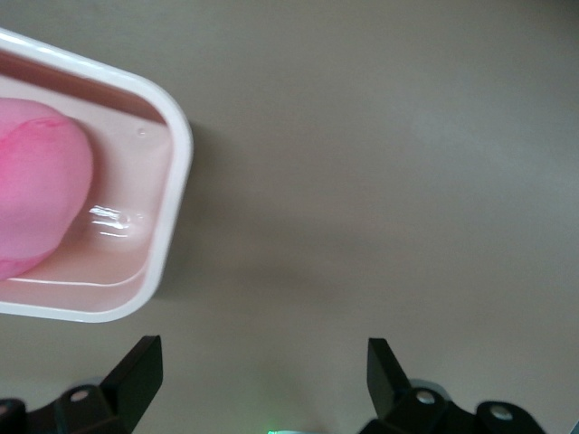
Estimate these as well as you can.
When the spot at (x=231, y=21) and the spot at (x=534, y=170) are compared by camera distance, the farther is the spot at (x=534, y=170).
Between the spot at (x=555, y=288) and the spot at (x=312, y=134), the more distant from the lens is the spot at (x=555, y=288).
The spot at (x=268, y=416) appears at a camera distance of 61.6 centimeters.
